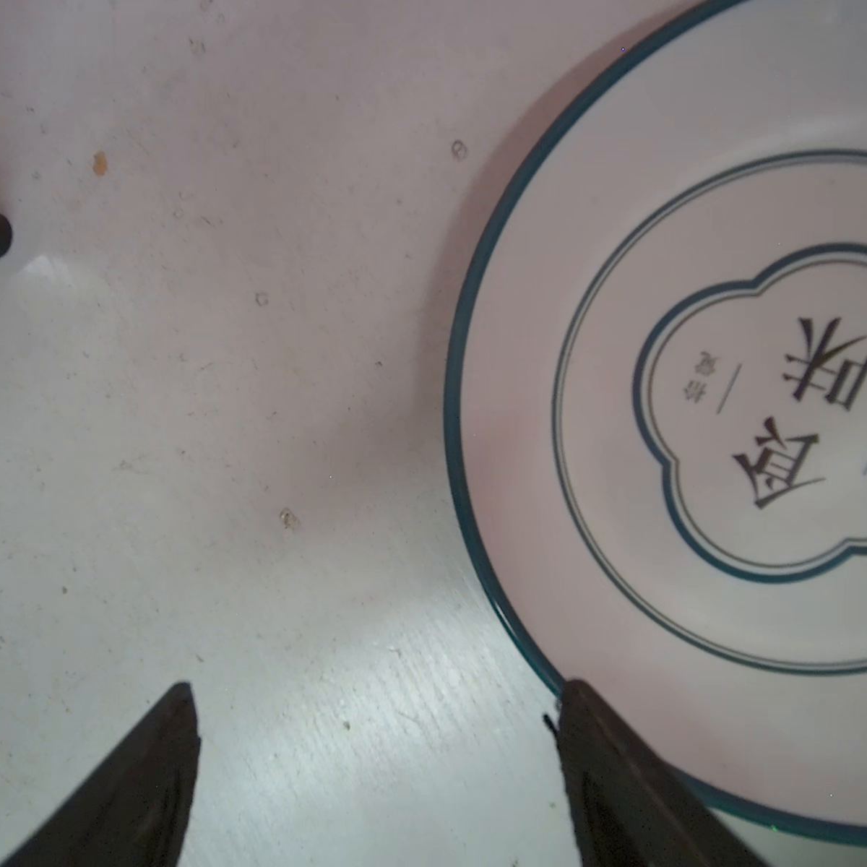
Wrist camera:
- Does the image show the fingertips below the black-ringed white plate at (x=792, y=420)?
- Yep.
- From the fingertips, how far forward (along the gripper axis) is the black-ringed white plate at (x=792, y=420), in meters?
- 0.059 m more.
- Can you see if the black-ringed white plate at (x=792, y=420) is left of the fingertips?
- nope
